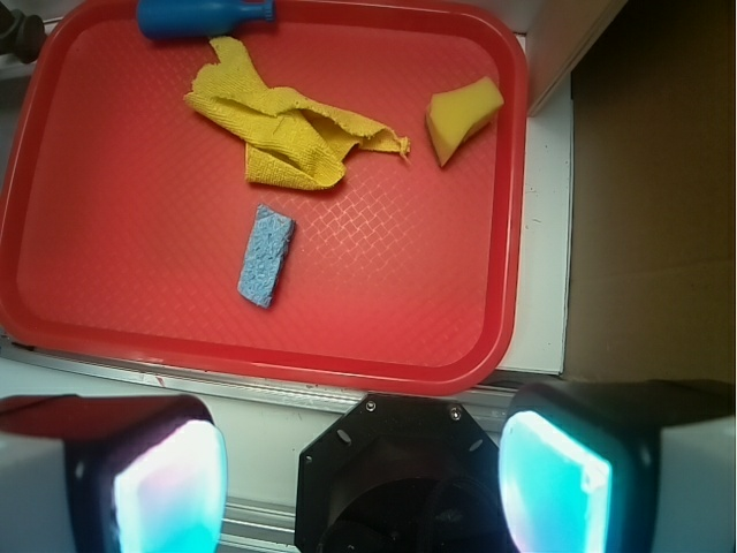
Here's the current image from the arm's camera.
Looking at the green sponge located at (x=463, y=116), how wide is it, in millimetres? 39 mm
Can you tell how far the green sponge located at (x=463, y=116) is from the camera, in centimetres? 26.5 cm
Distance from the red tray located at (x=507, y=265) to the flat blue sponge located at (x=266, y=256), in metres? 0.174 m
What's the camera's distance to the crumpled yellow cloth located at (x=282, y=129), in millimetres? 267 mm
